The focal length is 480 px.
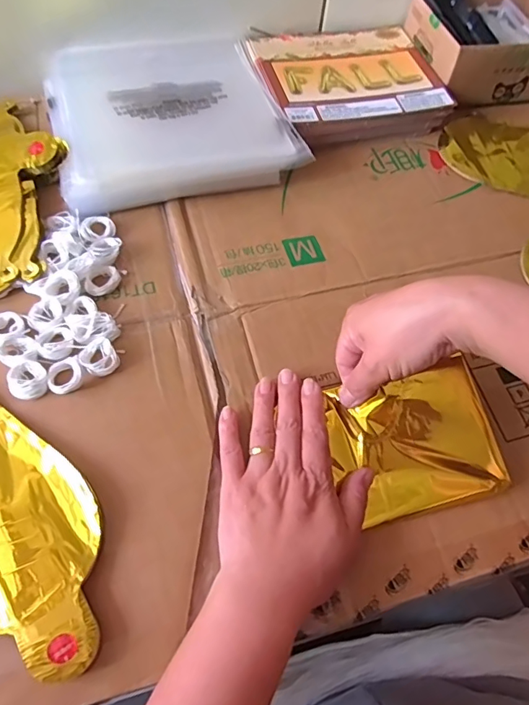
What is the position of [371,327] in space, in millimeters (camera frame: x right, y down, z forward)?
(71, -17, 320)

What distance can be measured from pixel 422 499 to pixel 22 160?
0.458 metres

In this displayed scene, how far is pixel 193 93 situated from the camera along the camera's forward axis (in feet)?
1.694

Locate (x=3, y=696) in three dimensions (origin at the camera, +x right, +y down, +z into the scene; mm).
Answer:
(-152, 200, 280)

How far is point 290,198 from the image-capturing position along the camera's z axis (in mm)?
484

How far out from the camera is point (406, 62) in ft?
1.848

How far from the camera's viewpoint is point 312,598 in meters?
0.284

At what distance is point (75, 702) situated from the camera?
27.9 cm

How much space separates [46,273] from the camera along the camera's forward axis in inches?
16.04

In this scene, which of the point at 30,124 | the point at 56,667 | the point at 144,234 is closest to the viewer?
the point at 56,667

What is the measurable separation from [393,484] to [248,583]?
131 mm

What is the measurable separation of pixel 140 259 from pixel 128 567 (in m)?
0.256

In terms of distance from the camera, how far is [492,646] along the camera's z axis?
469 mm

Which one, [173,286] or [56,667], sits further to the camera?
[173,286]

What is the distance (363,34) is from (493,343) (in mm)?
498

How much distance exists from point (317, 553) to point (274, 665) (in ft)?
0.206

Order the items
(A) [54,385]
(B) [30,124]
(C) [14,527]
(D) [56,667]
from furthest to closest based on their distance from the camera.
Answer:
(B) [30,124], (A) [54,385], (C) [14,527], (D) [56,667]

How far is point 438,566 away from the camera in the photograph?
335mm

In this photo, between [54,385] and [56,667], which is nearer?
[56,667]

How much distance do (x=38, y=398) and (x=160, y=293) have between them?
0.430ft

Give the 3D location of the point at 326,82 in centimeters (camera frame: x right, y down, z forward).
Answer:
(6.9, -30.1, 53.7)

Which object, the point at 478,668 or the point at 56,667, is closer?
the point at 56,667

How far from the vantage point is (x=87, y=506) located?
31.6 cm
